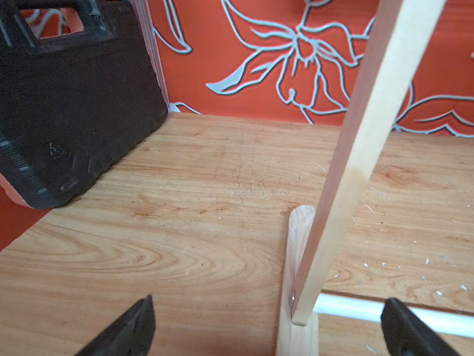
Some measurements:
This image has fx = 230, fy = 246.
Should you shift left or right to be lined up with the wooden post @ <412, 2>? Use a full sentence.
Aligning the TCP with the wooden post @ <412, 2> requires a shift to the right.

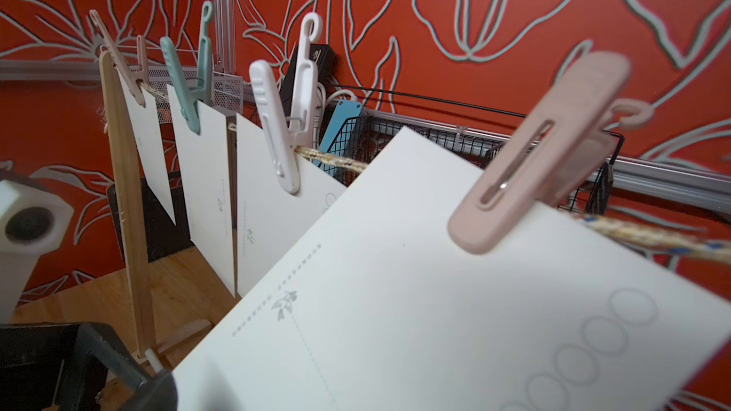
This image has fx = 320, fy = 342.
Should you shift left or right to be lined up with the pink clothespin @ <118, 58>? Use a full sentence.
Aligning the TCP with the pink clothespin @ <118, 58> requires a shift to the left.

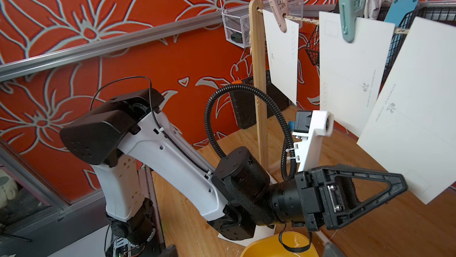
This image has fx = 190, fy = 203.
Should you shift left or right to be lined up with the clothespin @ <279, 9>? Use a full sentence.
Aligning the TCP with the clothespin @ <279, 9> requires a shift to the right.

